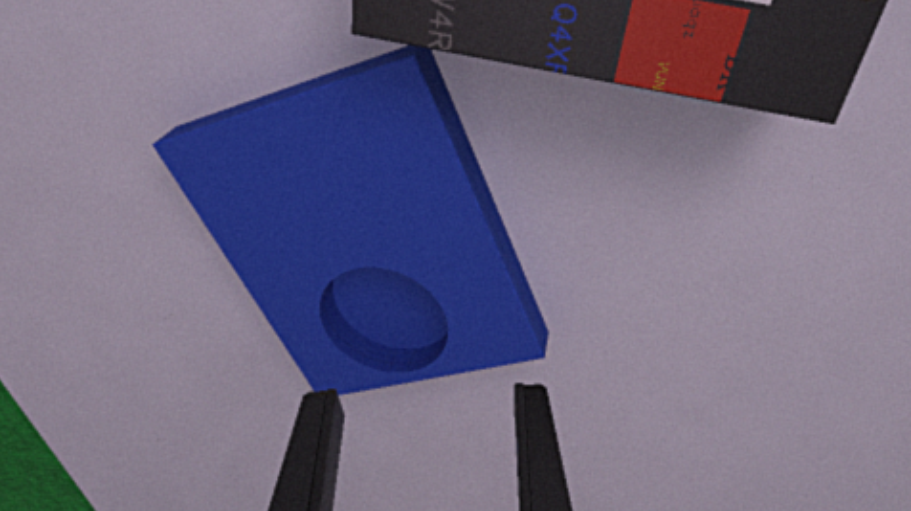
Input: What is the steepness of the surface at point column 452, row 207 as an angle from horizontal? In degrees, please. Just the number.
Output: 0
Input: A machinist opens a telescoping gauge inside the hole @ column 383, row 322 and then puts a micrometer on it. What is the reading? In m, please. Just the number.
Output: 0.044
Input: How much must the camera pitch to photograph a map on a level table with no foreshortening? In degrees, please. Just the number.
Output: 35
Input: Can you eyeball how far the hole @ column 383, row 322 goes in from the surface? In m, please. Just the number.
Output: 0.013
